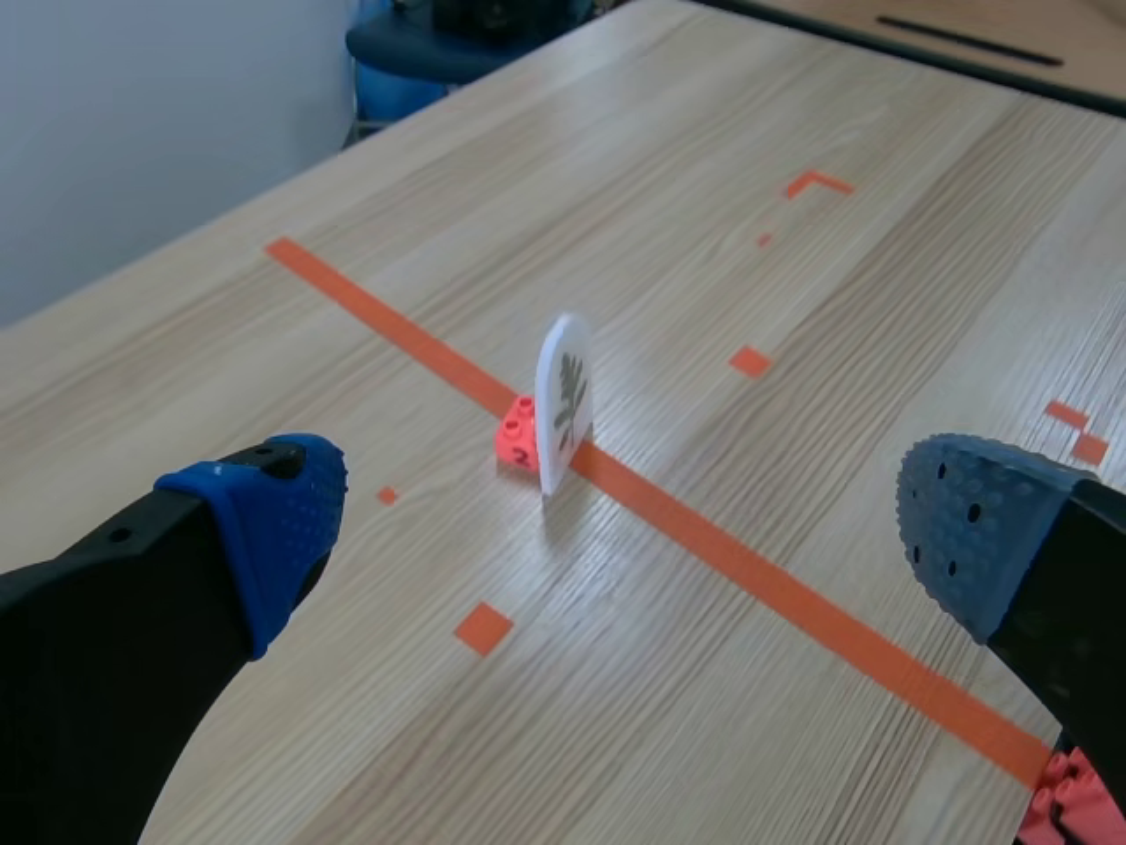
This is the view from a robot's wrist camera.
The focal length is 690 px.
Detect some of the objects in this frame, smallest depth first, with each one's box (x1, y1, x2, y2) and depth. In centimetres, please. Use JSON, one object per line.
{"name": "red toy block", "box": [494, 396, 538, 472], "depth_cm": 35.5}
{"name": "black office chair", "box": [347, 0, 593, 86], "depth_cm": 144.4}

